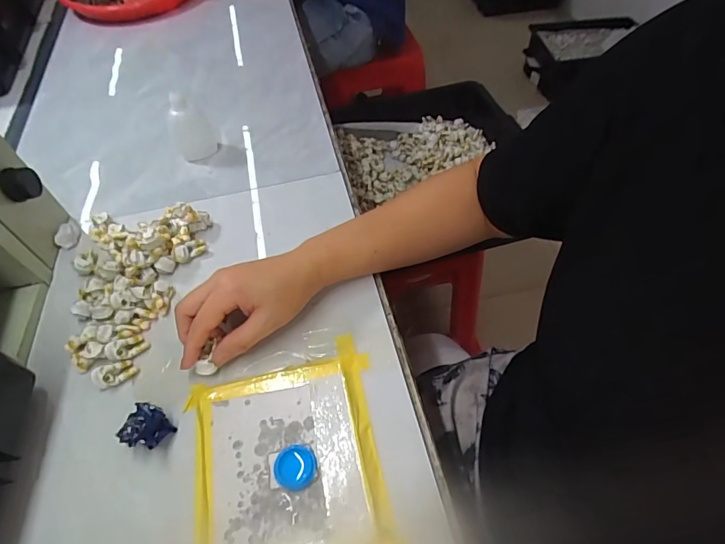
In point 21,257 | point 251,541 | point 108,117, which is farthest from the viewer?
point 108,117

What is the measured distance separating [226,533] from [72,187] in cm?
44.5

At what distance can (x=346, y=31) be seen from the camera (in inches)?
43.35

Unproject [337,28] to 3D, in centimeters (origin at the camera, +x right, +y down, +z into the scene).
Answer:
(-6.3, -61.1, 107.7)

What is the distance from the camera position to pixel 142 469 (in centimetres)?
32.2

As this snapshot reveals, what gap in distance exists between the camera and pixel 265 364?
1.200 feet

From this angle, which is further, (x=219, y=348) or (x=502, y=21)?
(x=502, y=21)

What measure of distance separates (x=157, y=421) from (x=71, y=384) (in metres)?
0.105

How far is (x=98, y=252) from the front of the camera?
45.1cm

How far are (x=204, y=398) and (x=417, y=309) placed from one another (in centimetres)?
100.6

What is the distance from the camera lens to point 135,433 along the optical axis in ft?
1.031

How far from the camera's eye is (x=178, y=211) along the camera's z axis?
0.456 metres

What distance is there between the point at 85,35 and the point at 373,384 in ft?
2.676

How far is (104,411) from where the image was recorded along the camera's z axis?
0.349m

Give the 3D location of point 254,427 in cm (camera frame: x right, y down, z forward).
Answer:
(-8.4, 12.0, 33.2)

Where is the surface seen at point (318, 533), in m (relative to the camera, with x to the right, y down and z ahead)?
(-0.030, 0.176, 0.289)

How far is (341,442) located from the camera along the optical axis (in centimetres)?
32.0

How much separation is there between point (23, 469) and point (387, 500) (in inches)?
11.46

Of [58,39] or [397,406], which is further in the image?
[58,39]

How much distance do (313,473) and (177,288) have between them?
221 mm

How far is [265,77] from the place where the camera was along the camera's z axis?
0.632 m

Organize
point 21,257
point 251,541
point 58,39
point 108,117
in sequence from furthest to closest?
1. point 58,39
2. point 108,117
3. point 21,257
4. point 251,541

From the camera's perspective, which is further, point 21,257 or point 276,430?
point 21,257
